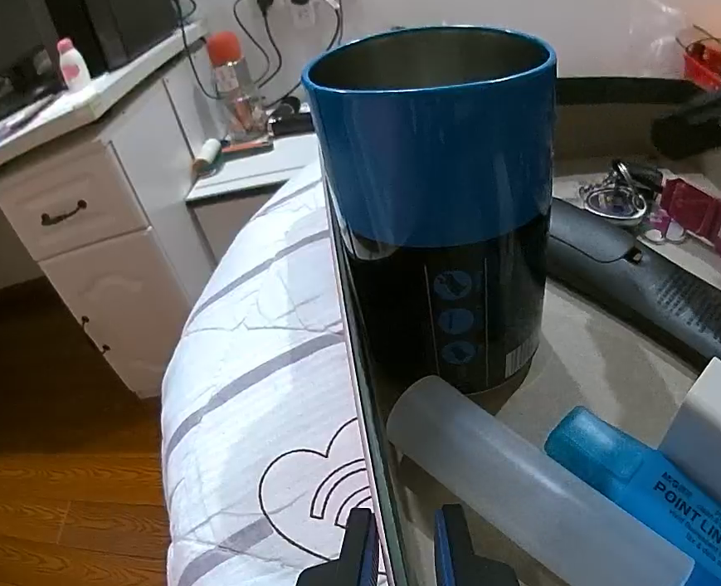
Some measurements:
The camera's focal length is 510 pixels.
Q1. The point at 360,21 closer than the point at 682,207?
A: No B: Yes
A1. A: No

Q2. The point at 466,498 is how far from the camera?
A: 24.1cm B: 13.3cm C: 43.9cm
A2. B: 13.3cm

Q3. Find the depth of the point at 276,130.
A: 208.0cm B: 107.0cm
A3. B: 107.0cm

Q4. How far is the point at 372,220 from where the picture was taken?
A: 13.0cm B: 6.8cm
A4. A: 13.0cm

